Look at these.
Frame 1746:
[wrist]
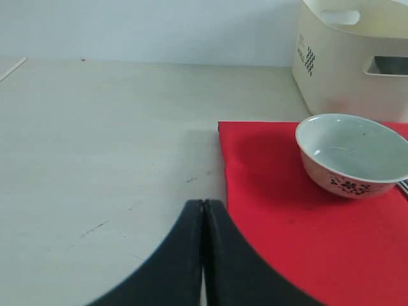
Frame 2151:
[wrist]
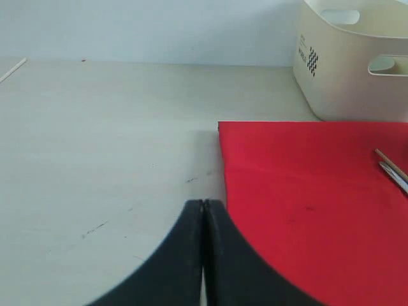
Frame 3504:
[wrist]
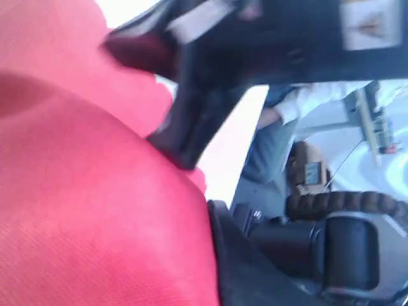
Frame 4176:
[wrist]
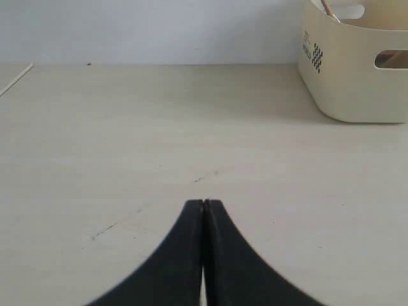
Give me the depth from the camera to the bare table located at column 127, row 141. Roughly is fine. 444mm
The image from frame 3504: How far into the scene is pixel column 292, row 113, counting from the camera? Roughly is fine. 1113mm
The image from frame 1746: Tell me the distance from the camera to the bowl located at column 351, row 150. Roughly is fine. 394mm
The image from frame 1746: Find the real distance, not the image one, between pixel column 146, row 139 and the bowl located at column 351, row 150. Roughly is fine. 270mm
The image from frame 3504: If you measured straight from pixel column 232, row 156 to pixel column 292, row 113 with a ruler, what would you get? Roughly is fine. 695mm
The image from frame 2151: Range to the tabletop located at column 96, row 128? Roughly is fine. 465mm
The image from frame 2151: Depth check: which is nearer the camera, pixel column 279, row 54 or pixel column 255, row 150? pixel column 255, row 150
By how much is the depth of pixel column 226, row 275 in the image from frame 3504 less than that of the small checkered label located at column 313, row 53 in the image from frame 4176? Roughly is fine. 435mm
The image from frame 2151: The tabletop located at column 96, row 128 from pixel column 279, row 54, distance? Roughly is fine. 403mm
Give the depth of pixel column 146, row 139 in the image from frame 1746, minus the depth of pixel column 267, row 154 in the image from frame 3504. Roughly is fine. -651mm
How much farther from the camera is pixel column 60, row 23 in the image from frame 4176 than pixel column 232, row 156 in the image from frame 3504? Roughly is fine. 128mm
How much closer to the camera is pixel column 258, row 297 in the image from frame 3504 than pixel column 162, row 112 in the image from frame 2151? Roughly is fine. 447mm
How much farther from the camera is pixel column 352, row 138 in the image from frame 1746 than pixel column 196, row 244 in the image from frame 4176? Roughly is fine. 310mm
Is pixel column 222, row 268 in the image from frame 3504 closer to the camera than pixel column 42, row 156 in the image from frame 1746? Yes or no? yes
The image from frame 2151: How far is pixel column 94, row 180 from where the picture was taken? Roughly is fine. 378mm
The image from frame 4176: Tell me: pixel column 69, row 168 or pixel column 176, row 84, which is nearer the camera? pixel column 69, row 168
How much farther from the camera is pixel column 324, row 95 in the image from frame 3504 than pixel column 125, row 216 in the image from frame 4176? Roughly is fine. 722mm
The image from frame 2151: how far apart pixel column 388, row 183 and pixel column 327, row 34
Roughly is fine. 216mm
